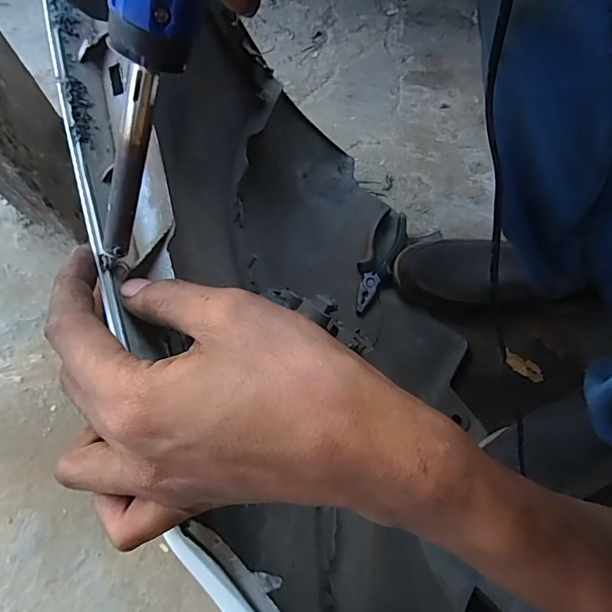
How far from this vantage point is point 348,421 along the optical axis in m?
0.14

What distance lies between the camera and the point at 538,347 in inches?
23.60

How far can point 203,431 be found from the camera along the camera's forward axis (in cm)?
14.3

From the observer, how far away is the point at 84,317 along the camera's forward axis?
16.8 centimetres

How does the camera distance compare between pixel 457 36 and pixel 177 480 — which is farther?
pixel 457 36

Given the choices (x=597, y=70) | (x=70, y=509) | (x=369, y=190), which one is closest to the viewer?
(x=597, y=70)

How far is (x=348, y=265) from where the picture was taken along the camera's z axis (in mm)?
637

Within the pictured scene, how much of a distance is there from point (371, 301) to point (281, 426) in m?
0.49

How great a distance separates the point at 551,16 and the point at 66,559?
0.71 meters

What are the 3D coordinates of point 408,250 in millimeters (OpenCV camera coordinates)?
(144, -78, 614)

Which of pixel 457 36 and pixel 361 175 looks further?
pixel 457 36

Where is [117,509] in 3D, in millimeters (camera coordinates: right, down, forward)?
(-78, 85, 182)

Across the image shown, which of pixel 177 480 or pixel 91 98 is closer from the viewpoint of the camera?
pixel 177 480

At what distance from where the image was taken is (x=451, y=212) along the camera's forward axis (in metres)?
0.69

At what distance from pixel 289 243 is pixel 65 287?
0.46 m

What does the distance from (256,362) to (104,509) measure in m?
0.10

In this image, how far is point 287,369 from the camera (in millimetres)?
149

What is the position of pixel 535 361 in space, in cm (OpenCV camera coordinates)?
(31.4, 7.5, 59.5)

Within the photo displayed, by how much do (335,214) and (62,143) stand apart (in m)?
0.39

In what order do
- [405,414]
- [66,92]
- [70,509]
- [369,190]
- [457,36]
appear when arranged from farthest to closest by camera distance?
[457,36] → [369,190] → [70,509] → [66,92] → [405,414]

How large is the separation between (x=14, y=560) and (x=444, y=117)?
2.992 feet

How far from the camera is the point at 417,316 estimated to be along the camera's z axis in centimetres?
62.1

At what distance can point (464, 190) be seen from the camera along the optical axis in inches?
27.71
